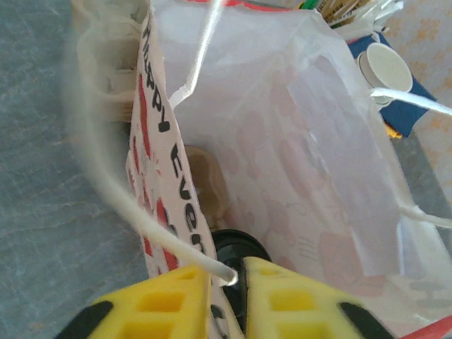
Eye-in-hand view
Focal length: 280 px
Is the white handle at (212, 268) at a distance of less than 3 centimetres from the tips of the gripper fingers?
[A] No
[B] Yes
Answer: [B]
